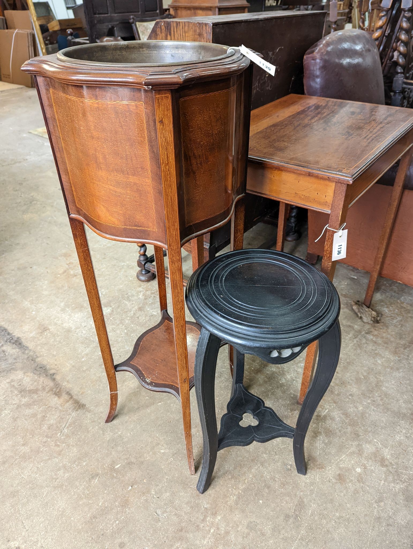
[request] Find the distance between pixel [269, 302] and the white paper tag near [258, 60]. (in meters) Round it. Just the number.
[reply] 0.46
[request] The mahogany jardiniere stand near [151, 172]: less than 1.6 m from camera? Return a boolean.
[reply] True
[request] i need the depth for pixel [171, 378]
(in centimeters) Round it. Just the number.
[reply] 136
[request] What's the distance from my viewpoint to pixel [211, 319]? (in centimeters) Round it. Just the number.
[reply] 98
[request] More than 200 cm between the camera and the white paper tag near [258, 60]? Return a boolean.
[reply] False
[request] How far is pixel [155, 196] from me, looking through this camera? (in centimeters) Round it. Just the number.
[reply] 91
